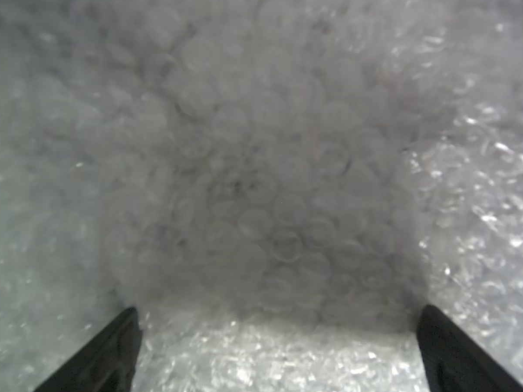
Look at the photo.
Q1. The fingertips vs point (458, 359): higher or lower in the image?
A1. higher

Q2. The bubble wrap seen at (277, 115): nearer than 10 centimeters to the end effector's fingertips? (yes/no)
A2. yes

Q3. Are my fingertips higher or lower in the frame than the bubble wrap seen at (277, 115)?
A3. lower

